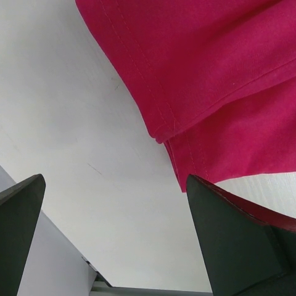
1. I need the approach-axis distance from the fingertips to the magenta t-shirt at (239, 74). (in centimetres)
2.7
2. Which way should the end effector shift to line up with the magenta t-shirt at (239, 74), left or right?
right
